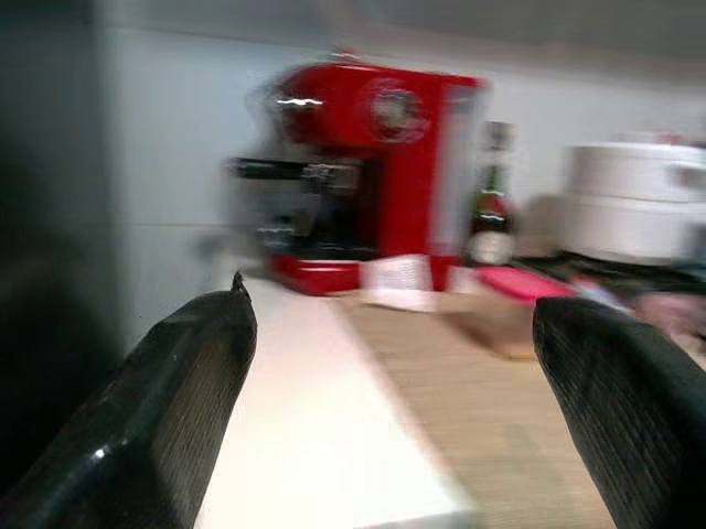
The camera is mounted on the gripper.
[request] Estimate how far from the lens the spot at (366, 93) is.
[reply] About 0.481 metres.
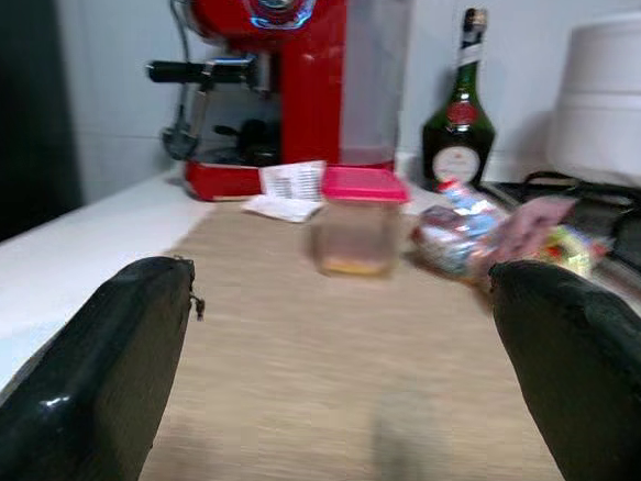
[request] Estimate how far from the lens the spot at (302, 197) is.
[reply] About 0.476 metres.
